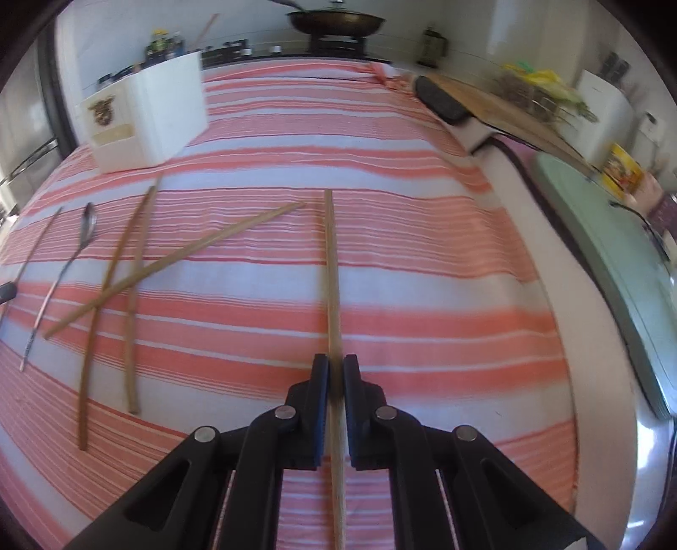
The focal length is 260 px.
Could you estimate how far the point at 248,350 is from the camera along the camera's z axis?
0.418 ft

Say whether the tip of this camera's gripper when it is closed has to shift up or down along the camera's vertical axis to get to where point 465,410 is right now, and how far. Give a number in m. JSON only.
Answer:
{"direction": "down", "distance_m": 0.025}

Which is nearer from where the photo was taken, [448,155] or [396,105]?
[448,155]

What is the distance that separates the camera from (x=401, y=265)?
6.40 inches

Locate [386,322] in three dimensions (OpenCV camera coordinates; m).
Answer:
(0.029, 0.017, 0.141)

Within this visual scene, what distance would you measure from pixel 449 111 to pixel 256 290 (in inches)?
13.58

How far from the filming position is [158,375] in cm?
11.3

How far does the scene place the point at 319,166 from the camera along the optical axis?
0.219 metres

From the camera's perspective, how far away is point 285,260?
15.9 cm

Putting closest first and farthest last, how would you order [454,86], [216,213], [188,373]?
[188,373], [216,213], [454,86]

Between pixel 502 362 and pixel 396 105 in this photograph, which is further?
pixel 396 105

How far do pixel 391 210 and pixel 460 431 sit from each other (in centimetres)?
16.6

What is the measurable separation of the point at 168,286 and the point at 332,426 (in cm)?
12.9

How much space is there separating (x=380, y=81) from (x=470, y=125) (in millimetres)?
367

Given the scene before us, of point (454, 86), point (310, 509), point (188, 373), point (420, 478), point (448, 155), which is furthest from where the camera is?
point (454, 86)

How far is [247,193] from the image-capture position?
19.5cm

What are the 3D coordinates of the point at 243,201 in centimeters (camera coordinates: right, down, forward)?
(-7.2, -7.2, 19.0)

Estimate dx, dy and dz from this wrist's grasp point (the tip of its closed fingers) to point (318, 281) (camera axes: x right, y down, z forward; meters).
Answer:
(-0.010, -0.043, 0.023)

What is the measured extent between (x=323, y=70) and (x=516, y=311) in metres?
0.616

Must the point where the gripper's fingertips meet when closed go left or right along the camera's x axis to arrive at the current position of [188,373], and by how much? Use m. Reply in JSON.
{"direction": "left", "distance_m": 0.077}

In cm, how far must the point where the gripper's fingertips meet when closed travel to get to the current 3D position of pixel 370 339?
2.2

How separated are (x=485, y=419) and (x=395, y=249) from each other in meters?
0.120

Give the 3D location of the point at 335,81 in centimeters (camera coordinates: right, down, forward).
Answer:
(0.3, -47.9, 44.6)

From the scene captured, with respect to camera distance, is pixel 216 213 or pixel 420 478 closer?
pixel 420 478

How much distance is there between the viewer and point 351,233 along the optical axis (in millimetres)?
175

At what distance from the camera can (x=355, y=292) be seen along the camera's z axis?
0.150 metres

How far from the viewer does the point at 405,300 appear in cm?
14.9
